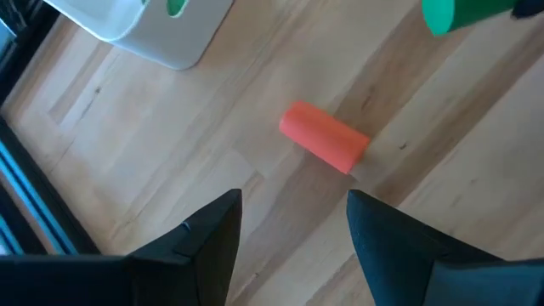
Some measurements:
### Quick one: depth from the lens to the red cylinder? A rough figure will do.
193mm

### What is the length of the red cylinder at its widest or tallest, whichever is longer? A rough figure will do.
64mm

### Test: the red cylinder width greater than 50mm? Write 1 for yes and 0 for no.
0

